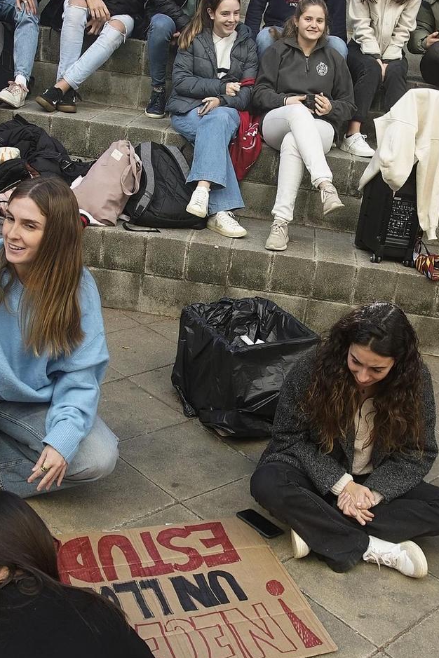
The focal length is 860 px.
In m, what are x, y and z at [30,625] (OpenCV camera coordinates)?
(-0.38, 0.60, 1.71)

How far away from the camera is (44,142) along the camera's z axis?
17.6 feet

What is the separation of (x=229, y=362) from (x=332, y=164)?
2625 mm

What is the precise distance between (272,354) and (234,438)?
43cm

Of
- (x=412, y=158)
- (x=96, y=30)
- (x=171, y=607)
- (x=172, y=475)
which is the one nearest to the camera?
(x=171, y=607)

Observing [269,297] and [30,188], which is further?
[269,297]

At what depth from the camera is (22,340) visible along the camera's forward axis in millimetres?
3056

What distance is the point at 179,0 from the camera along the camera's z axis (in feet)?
21.9

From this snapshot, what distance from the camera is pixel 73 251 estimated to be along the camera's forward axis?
2.99 metres

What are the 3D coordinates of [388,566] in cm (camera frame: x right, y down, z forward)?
(65, 91, 324)

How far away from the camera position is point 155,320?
5.33 meters

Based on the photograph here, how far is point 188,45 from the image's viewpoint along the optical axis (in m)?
5.98

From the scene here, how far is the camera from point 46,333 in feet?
9.85

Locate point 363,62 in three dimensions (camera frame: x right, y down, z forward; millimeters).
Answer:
(1061, -1943, 6502)

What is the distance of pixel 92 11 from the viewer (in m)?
6.43

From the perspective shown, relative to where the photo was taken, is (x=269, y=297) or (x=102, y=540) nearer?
(x=102, y=540)

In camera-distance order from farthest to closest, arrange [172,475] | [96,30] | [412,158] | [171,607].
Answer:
[96,30]
[412,158]
[172,475]
[171,607]

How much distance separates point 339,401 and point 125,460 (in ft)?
3.51

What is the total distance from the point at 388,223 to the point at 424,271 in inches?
14.5

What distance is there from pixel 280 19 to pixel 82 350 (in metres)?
4.40

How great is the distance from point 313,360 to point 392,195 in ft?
7.66

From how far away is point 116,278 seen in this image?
5.37 meters
